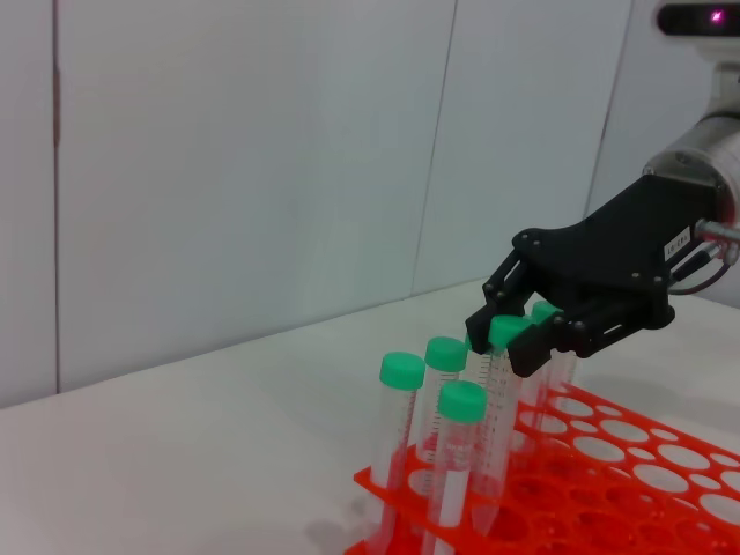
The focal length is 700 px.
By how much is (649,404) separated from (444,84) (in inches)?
14.14

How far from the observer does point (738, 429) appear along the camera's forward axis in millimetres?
580

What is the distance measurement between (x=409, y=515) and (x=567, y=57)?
0.69 meters

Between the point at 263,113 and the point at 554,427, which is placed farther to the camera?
the point at 263,113

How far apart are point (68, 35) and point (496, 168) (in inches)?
20.26

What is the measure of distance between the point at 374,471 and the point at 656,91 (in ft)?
2.58

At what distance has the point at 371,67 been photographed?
63.1 cm

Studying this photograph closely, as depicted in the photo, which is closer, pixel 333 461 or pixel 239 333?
pixel 333 461

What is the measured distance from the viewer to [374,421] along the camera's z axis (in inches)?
20.23

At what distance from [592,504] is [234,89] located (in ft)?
1.24

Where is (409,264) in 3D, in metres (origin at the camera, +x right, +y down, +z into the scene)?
(0.052, -0.018, 0.763)

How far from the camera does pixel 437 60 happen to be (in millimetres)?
693

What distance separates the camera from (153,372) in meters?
0.54

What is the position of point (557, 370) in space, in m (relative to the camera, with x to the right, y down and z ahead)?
(0.127, 0.058, 0.459)

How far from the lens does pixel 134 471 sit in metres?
0.42

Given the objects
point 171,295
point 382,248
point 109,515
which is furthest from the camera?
point 382,248

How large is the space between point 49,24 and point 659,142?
0.78 metres

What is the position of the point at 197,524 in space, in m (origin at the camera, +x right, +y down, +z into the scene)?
(-0.089, 0.132, 0.383)

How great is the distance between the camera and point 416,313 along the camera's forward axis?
738 mm

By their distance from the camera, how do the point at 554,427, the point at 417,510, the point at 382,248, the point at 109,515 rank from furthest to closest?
the point at 382,248 > the point at 554,427 > the point at 109,515 > the point at 417,510

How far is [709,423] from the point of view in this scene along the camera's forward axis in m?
0.58

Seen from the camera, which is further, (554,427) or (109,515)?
(554,427)

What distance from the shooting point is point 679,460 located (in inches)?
18.65
